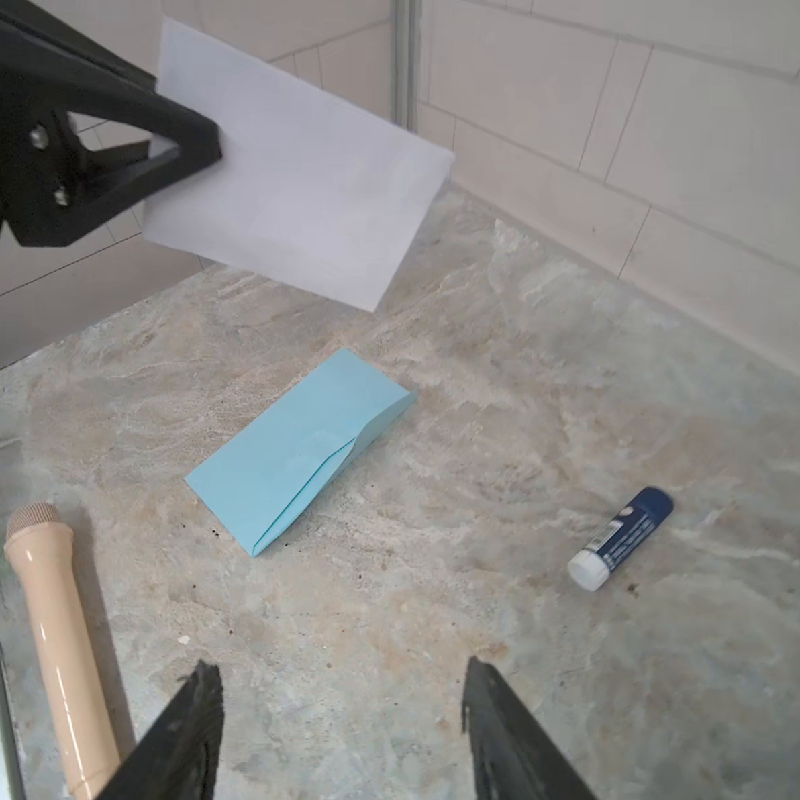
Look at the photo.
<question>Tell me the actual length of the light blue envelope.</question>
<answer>Roughly 218 mm.</answer>
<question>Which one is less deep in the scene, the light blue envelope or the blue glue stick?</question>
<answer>It looks like the blue glue stick is nearer.</answer>
